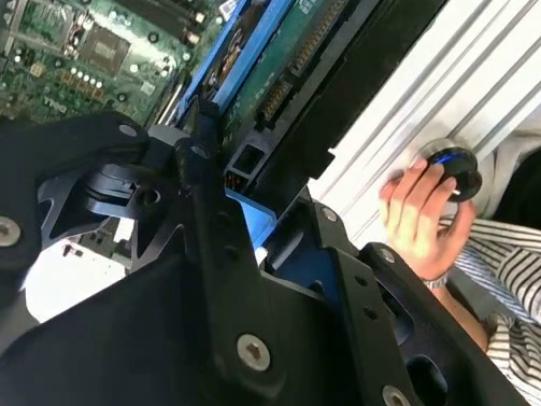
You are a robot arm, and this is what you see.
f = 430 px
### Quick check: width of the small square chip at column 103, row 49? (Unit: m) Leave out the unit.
0.04

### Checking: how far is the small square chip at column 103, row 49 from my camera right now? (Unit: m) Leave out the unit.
0.44

